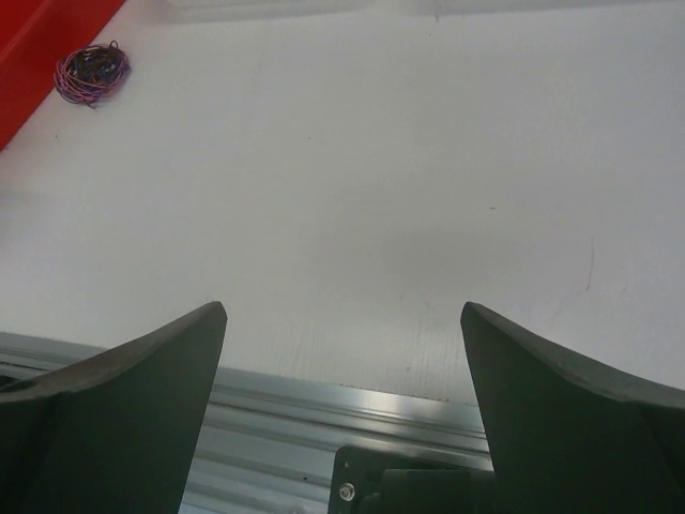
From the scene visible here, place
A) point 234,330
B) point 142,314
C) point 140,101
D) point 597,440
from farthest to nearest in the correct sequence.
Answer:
point 140,101 → point 142,314 → point 234,330 → point 597,440

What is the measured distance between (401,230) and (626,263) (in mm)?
198

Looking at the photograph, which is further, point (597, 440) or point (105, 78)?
point (105, 78)

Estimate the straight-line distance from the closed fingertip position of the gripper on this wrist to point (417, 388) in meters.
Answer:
0.251

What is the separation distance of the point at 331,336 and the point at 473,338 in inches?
10.91

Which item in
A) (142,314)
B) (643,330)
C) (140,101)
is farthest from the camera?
(140,101)

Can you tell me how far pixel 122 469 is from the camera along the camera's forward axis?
3.23 inches

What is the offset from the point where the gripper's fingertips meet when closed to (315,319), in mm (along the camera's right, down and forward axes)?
(-27, 38, 263)

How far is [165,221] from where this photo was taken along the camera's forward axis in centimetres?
49.0

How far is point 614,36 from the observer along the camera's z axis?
0.415 m

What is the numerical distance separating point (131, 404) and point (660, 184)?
44.1cm

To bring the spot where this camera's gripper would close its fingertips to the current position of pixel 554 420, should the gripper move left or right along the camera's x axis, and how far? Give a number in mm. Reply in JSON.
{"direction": "right", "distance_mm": 44}

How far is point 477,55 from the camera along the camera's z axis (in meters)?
0.448

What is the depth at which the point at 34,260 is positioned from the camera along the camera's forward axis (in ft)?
1.726

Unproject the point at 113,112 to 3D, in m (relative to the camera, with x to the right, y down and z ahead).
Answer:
(-0.312, -0.203, 0.562)

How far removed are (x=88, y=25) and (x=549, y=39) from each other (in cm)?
61.8

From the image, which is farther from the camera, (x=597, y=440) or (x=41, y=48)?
(x=41, y=48)

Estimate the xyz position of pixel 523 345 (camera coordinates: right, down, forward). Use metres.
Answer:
(0.043, 0.020, 0.099)

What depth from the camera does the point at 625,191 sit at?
0.372m

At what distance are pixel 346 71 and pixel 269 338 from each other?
317 millimetres

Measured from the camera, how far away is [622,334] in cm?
34.2

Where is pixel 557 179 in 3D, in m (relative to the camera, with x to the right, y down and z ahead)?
(0.201, -0.078, 0.390)

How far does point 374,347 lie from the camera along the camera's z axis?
390mm

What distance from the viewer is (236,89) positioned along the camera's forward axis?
0.519 m

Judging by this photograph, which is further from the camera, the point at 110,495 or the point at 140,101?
the point at 140,101

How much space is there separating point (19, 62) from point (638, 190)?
75.0 centimetres

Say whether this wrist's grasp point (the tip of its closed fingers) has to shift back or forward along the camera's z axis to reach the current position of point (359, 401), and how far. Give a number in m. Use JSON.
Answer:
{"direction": "forward", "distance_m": 0.231}
